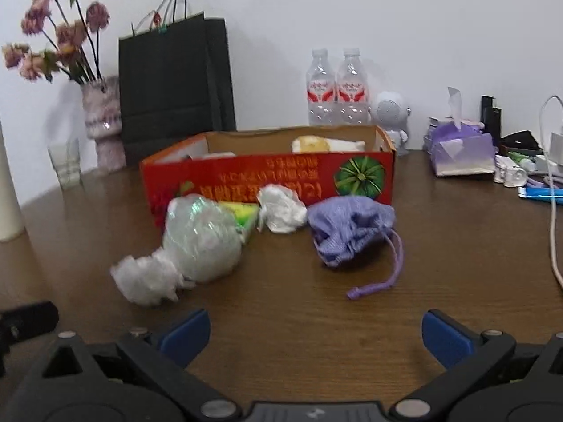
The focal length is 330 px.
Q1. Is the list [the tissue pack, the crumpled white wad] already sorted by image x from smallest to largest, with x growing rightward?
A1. No.

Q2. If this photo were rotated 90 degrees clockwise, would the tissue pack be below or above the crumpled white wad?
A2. Below.

